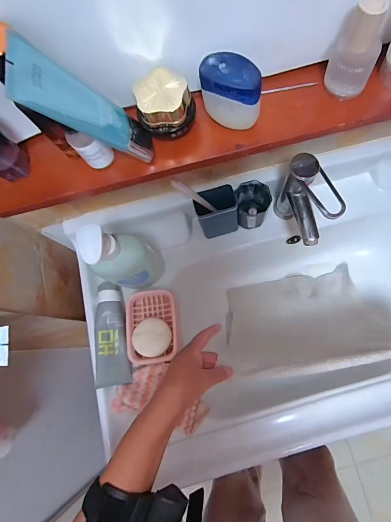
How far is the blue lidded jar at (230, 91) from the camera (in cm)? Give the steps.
Opposite edges: (230, 52), (230, 129)
True size ≈ 7.3 cm
Size in pixels = 129 - 52 = 77 px
Focal length ≈ 310 px
Distance = focal length × true size / size in pixels = 310 × 7.3 / 77 = 29.4 cm
